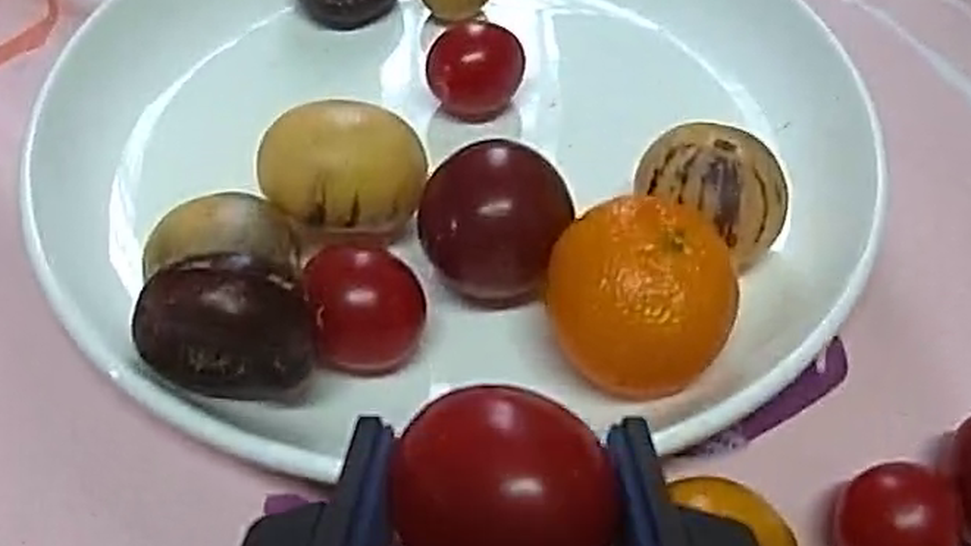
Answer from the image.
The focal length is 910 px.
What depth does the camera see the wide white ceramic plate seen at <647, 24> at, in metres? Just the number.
0.324

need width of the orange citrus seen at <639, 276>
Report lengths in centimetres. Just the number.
4.6

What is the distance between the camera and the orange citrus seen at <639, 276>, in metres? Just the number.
0.201

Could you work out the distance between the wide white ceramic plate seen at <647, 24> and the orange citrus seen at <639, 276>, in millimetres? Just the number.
150

